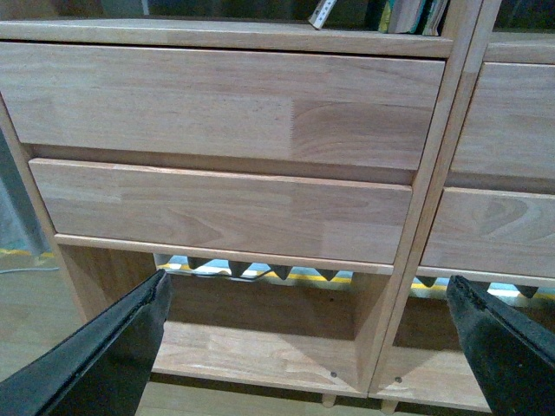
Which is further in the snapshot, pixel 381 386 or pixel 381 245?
pixel 381 386

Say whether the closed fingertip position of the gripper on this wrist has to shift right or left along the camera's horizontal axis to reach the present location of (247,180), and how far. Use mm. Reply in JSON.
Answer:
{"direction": "left", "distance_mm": 49}

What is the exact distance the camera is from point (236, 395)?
2.654ft

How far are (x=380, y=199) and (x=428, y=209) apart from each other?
0.07m

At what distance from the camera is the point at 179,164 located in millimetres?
487

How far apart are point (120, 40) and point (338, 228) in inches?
14.30

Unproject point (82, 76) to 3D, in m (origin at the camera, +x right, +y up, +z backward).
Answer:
(-0.239, 0.168, -0.422)

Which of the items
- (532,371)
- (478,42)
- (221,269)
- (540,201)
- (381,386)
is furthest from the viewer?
(221,269)

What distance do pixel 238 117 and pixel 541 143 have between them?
1.191 feet

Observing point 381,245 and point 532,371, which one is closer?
point 532,371

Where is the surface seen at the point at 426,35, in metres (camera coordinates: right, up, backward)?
(0.171, 0.203, -0.393)

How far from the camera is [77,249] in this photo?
2.102ft

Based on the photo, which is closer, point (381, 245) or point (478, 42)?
point (478, 42)

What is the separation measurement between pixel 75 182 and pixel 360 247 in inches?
17.13

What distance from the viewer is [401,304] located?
1.879ft

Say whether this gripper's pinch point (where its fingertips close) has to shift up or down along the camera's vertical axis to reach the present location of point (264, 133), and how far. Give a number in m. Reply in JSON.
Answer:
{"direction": "up", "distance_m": 0.121}

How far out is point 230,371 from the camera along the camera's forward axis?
2.498ft

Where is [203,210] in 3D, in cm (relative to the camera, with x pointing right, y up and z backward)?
(-10.8, 0.4, -50.9)

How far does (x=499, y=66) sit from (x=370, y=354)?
52.0 centimetres

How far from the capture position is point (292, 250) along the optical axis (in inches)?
20.91

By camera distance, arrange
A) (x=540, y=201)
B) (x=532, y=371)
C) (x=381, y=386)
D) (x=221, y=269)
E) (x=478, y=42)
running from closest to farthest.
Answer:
(x=532, y=371) < (x=478, y=42) < (x=540, y=201) < (x=381, y=386) < (x=221, y=269)

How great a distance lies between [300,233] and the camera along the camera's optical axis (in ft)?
1.68

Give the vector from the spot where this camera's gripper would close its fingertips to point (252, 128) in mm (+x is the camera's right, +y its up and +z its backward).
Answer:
(-39, 126, -329)

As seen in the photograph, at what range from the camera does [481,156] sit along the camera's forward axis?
1.382 feet

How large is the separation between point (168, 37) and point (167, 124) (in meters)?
0.10

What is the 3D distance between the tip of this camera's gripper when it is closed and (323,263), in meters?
0.44

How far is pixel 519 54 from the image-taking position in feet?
1.18
